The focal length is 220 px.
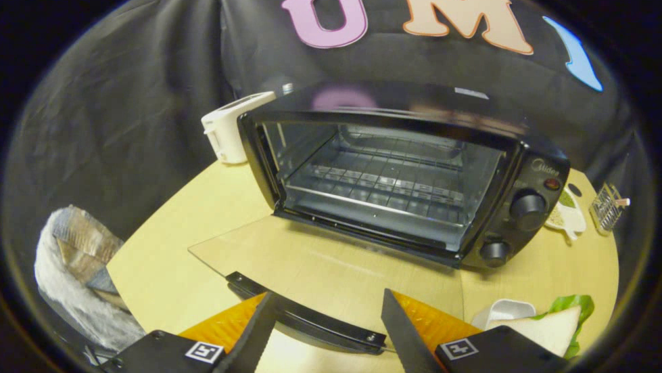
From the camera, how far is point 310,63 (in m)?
0.658

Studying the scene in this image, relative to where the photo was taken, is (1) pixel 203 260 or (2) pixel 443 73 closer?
(1) pixel 203 260

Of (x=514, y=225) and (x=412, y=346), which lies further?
(x=514, y=225)

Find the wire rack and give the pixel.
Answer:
(379, 184)

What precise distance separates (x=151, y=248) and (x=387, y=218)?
47.9cm

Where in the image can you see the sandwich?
(548, 330)

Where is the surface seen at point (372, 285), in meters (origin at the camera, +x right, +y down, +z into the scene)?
(0.052, 0.138, 0.244)

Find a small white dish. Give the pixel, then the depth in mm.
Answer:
(504, 309), 157 mm

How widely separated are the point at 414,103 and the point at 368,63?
0.513 m

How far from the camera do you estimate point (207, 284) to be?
27.2 cm

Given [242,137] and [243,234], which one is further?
[243,234]

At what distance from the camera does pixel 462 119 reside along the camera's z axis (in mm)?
153

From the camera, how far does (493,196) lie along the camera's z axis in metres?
0.160

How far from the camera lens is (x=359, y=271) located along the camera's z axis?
0.262m

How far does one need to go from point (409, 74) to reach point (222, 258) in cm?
68.4

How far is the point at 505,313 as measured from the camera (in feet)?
0.520

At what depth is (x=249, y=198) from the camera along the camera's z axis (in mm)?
421

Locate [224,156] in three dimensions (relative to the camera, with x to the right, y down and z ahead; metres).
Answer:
(-0.277, -0.098, 0.532)

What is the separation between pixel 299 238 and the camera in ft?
1.048

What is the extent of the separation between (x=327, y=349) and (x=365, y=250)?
159mm
